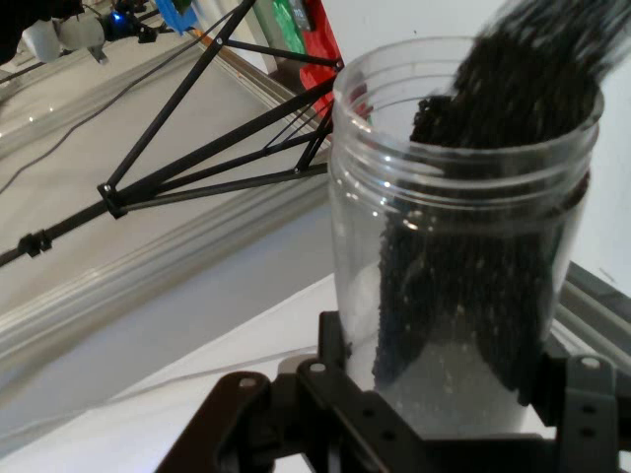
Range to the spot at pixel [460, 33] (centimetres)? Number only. 51.7
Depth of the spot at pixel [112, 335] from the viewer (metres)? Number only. 1.096
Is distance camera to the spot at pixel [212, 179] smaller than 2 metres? yep
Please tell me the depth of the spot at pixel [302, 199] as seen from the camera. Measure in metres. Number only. 1.243
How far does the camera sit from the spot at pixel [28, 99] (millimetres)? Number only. 2884
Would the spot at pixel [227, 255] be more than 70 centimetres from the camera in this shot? yep
